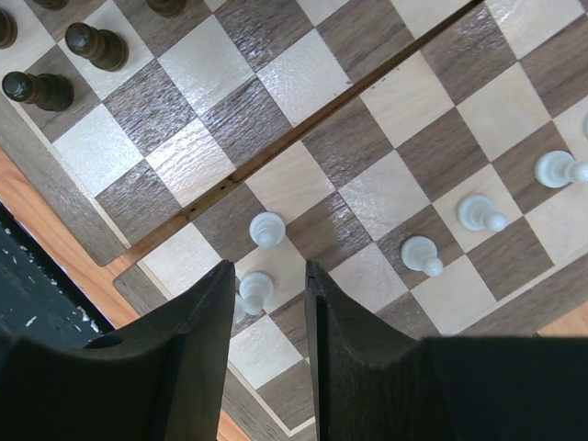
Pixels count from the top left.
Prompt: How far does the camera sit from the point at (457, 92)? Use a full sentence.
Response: The distance from the camera to the point at (457, 92) comes out to 166 millimetres.

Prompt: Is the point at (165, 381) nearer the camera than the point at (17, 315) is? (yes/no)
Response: yes

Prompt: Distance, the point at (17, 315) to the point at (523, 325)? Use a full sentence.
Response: The distance separating the point at (17, 315) and the point at (523, 325) is roughly 268 millimetres.

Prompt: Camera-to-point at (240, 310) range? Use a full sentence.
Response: The range from the camera to the point at (240, 310) is 184 millimetres.

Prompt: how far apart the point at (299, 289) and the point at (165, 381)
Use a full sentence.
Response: distance from the point at (299, 289) to the point at (165, 381) is roughly 125 millimetres

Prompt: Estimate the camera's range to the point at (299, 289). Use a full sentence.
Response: The distance from the camera to the point at (299, 289) comes out to 186 millimetres.

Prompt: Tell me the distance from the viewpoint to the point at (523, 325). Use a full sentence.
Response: The depth of the point at (523, 325) is 191 millimetres.

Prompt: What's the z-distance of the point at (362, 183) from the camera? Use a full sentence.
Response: The camera sees the point at (362, 183) at a depth of 175 millimetres.

